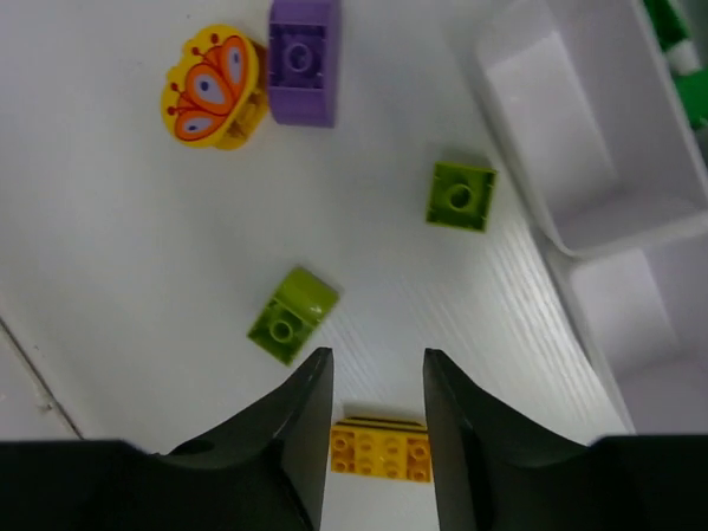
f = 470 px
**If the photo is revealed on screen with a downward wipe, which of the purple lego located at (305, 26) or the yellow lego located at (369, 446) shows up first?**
the purple lego

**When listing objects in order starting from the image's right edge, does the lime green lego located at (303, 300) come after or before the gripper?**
after

